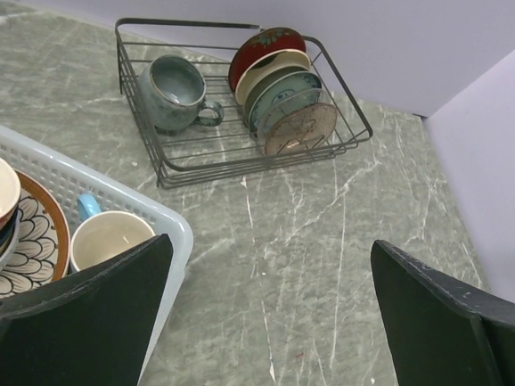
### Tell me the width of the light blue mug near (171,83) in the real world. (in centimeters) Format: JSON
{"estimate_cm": 8.9}

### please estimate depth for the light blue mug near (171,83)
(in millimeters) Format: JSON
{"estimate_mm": 509}

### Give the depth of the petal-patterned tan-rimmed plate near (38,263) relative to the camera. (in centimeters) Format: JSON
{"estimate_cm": 35.4}

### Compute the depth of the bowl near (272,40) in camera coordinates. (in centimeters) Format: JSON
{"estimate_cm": 57.2}

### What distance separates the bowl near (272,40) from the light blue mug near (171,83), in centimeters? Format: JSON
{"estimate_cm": 18.3}

